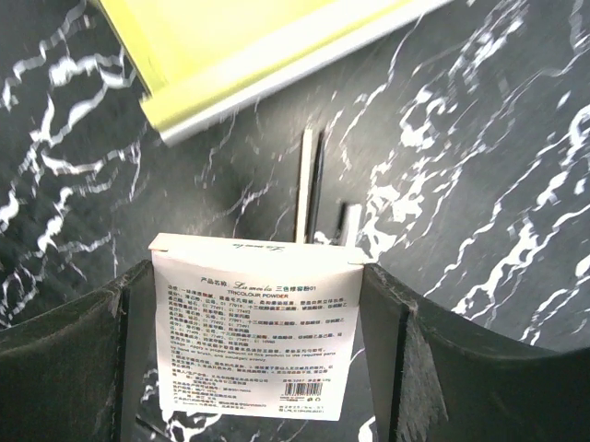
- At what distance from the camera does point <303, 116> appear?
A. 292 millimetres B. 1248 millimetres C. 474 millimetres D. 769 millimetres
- A
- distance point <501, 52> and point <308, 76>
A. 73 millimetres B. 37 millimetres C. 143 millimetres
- C
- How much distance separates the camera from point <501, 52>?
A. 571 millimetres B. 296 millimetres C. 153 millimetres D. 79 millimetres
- B
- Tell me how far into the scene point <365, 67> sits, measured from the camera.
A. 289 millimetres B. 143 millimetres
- A
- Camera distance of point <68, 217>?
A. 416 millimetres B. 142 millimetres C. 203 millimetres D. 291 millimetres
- D
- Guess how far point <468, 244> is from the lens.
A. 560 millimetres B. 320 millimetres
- B
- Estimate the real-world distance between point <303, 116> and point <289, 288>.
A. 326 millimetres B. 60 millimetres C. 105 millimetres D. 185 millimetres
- D
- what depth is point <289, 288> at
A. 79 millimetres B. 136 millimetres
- B
